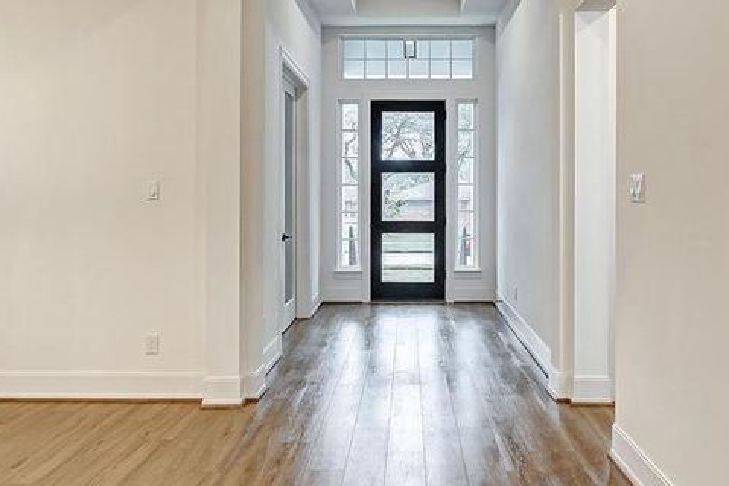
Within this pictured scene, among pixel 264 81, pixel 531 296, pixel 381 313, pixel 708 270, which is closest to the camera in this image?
pixel 708 270

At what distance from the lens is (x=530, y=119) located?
4.84 meters

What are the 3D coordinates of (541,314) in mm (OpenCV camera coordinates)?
(1209, 480, 4554)

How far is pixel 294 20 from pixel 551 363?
3284 millimetres

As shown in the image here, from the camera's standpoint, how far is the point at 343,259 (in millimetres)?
7219

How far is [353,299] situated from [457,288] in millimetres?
1096

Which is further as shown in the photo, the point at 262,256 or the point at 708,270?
the point at 262,256

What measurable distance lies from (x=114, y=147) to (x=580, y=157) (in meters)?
2.62

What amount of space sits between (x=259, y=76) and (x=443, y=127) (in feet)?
11.6

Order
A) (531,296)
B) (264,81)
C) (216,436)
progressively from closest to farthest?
(216,436) → (264,81) → (531,296)

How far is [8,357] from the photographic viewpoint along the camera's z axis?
4044mm

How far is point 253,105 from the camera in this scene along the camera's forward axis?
3808 mm

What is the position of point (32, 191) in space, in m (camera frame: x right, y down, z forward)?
(-1.87, -0.30, 3.97)

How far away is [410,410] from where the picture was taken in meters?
3.62

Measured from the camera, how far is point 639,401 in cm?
266

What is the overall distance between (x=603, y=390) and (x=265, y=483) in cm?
195

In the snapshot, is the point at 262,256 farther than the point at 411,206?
No

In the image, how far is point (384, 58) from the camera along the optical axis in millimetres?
7072

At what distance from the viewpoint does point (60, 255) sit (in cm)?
398

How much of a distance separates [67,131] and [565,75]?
2.83m

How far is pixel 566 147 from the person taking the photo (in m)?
3.68

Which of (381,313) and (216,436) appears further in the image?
(381,313)

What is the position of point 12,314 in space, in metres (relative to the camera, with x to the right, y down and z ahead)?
(-1.98, 0.39, 4.02)
